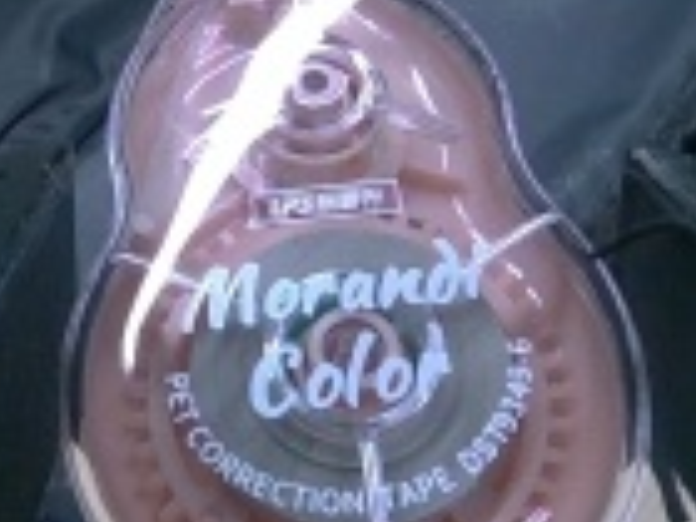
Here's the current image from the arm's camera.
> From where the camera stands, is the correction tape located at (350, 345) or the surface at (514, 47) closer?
The correction tape located at (350, 345).
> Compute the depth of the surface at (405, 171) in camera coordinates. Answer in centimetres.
About 8.6 cm.
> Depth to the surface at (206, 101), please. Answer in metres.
About 0.090 m.
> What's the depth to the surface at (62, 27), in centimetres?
About 20.8 cm.
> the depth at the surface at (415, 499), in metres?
About 0.080 m.
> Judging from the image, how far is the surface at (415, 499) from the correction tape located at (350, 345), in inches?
About 0.5 in.
